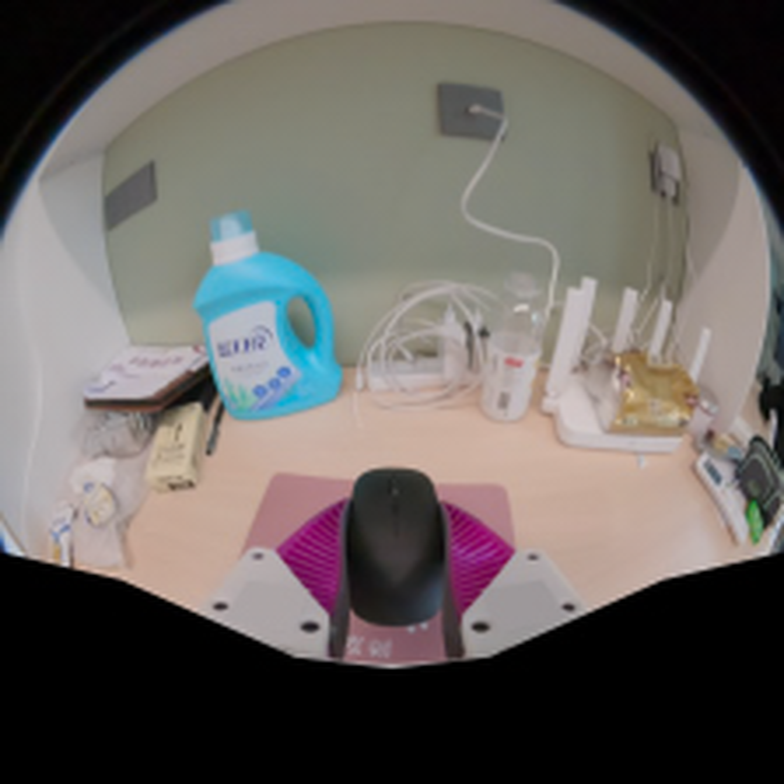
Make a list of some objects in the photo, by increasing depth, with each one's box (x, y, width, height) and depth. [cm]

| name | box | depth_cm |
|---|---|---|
| pink mouse pad | [242, 472, 272, 193] | 30.5 |
| clear plastic bottle | [483, 273, 59, 147] | 31.6 |
| beige small box | [147, 402, 59, 88] | 32.9 |
| white wifi router | [542, 276, 168, 179] | 35.8 |
| blue detergent bottle | [192, 210, 151, 210] | 36.7 |
| white power strip | [368, 357, 76, 35] | 44.1 |
| white cable | [357, 280, 140, 130] | 46.9 |

